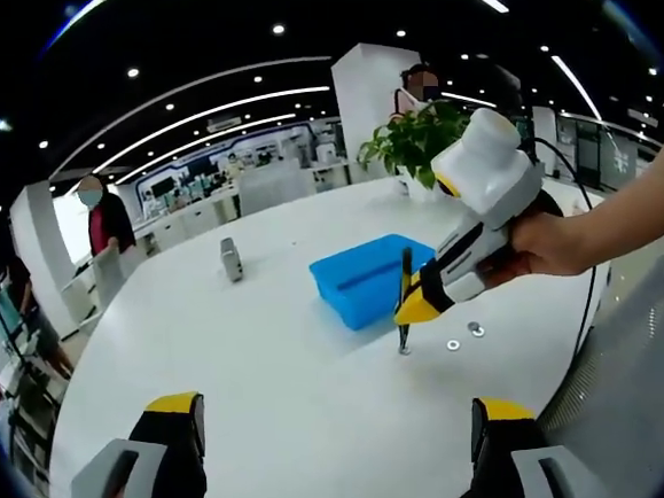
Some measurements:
Q: Of pixel (451, 417) and pixel (279, 375), which is a longer way from the camera?
A: Pixel (279, 375)
Q: From the camera, how far is pixel (165, 244)? In centimeters, please.
A: 225.4 cm
Q: what depth is pixel (187, 378) at
In centimeters, please.
A: 25.8 cm
Q: Please report the distance between the lens and pixel (376, 471). In centimeters, please.
A: 13.2 cm
Q: In this photo, does pixel (512, 310) lie less than 40 cm from the point the shot was taken from?
A: Yes
Q: What's the camera's distance to pixel (492, 303)? In centimeters, please.
A: 28.1 cm
